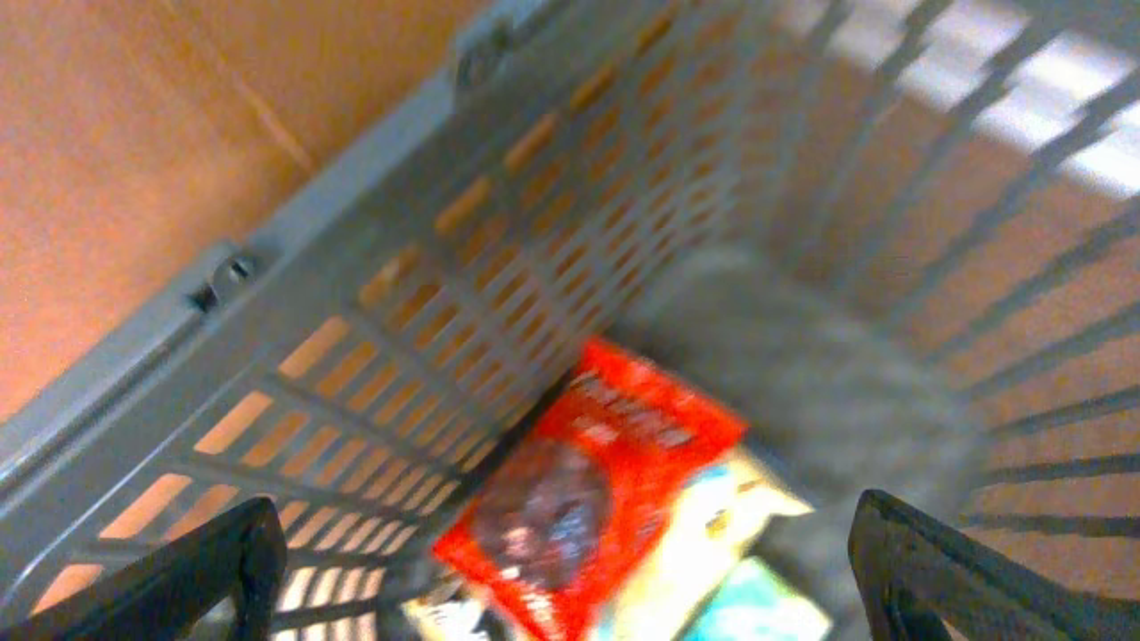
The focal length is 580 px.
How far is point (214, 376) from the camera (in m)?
0.177
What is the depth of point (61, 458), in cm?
15.8
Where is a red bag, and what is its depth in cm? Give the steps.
Location: (563, 522)
Edge pixels: (501, 604), (671, 380)
Size in pixels = √((671 − 501)² + (604 − 380)²) = 281 px
Actual size ≈ 15.5 cm
Distance from the camera = focal length × actual size / size in pixels = 580 × 15.5 / 281 = 32.0 cm
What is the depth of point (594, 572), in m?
0.307
